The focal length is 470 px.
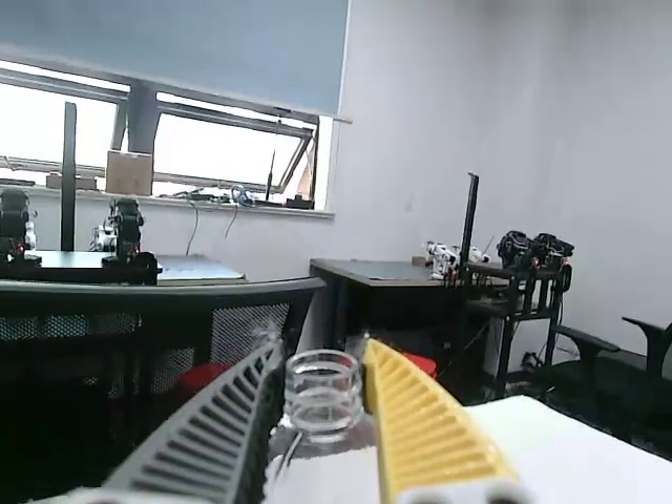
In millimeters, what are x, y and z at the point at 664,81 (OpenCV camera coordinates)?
(1534, -804, 2217)

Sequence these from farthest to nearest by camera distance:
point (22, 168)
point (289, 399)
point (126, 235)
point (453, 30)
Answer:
point (453, 30) → point (22, 168) → point (126, 235) → point (289, 399)

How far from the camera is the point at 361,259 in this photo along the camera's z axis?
8.415 ft

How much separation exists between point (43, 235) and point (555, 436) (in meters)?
1.80

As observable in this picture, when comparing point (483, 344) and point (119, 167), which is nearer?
point (119, 167)

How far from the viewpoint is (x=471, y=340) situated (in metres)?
2.45

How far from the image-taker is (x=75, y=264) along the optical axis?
1.13 m

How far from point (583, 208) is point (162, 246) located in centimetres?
212.9

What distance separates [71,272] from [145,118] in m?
1.15

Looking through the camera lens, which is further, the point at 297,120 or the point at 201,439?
the point at 297,120

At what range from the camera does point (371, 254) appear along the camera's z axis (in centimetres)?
259.2

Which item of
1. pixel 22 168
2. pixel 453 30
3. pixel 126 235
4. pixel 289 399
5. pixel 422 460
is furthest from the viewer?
pixel 453 30

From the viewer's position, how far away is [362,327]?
7.913 feet

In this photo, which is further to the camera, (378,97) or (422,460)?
(378,97)

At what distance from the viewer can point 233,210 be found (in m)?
2.15

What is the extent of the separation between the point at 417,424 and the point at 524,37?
10.470ft

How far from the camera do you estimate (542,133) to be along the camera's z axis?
2.74m

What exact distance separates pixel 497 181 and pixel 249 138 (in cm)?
155.4

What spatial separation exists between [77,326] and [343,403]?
0.47 m

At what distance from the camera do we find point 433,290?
2588mm

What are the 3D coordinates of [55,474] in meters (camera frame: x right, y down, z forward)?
(-0.344, 0.270, 0.574)

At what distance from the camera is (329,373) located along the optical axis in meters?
0.12

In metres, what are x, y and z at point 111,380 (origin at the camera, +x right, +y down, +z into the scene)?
(-0.266, 0.151, 0.558)
